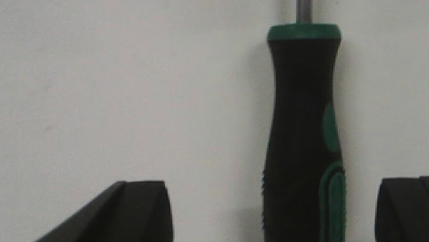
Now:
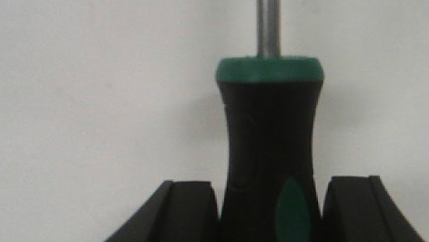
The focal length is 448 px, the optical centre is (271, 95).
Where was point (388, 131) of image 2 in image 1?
[412, 97]
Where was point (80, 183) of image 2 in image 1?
[138, 131]
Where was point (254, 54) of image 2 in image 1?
[294, 23]
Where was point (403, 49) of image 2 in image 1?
[427, 23]
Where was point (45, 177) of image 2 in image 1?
[108, 125]
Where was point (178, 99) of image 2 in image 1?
[225, 60]
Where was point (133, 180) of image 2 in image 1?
[183, 131]
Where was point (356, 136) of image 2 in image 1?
[382, 101]
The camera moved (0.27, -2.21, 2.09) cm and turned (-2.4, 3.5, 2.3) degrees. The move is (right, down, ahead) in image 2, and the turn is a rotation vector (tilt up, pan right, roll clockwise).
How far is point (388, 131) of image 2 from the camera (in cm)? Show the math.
Same point in image 1: (412, 97)
Lens distortion: small
Without the rotation = (412, 97) rotated by (2.4, -3.5, -2.3) degrees = (382, 73)
Parallax in y = 73 - 131 = -58 px
Pixels from centre = 73 - 95 = -22 px
Depth = (focal length * move down - pixels from centre * move ahead) / parallax = (448 * (-2.21) - (-22) * 2.09) / (-58) = (-990.08 - (-45.98)) / (-58) = -944.1 / (-58) = 16.3 cm
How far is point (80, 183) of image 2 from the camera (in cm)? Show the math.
Same point in image 1: (138, 131)
Lens distortion: small
Without the rotation = (138, 131) rotated by (2.4, -3.5, -2.3) degrees = (109, 119)
Parallax in y = 119 - 183 = -64 px
Pixels from centre = 119 - 95 = 24 px
Depth = (focal length * move down - pixels from centre * move ahead) / parallax = (448 * (-2.21) - 24 * 2.09) / (-64) = (-990.08 - 50.16) / (-64) = -1040.24 / (-64) = 16.3 cm
